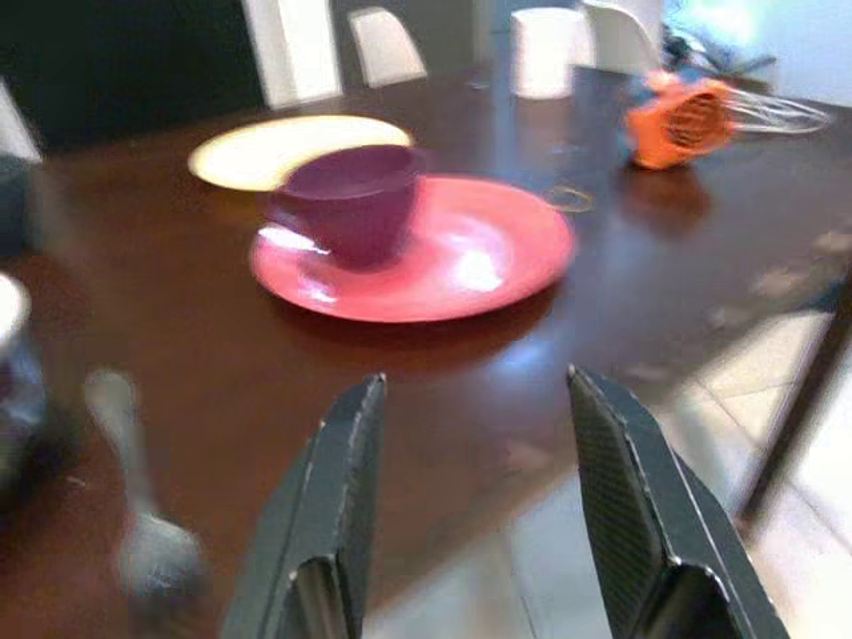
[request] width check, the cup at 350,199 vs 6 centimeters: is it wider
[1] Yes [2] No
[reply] [1]
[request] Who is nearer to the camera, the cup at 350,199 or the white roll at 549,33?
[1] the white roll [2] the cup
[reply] [2]
